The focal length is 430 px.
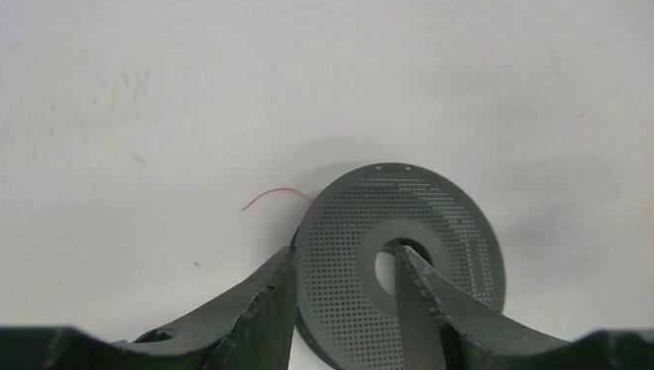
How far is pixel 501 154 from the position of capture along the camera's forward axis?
0.51 meters

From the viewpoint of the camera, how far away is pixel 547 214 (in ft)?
1.62

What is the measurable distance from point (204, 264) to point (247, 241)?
45 mm

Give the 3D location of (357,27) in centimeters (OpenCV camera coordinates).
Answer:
(4.0, -19.9, 53.5)

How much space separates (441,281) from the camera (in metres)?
0.10

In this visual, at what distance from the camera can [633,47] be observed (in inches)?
25.15

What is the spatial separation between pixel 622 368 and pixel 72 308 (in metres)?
0.43

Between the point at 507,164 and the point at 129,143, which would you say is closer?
the point at 129,143

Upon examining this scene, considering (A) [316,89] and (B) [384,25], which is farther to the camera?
(B) [384,25]

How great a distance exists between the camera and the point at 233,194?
0.43m

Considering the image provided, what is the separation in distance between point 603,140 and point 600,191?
82 millimetres

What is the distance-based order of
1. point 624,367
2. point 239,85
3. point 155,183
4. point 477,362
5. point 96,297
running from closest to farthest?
point 624,367 < point 477,362 < point 96,297 < point 155,183 < point 239,85

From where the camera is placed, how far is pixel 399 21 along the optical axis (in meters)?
0.55

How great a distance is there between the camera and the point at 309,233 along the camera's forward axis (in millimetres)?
363

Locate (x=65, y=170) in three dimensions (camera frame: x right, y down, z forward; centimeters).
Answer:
(-24.9, -1.3, 41.0)

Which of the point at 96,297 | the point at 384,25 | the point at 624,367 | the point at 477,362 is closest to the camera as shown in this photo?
the point at 624,367

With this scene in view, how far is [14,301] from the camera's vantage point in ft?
1.20

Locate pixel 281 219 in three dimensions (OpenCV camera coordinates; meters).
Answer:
(-0.046, 0.038, 0.428)

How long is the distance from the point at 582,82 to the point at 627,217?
0.677ft

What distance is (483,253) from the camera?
1.259 ft

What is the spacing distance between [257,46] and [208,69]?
0.06 metres

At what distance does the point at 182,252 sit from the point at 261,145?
0.14 meters
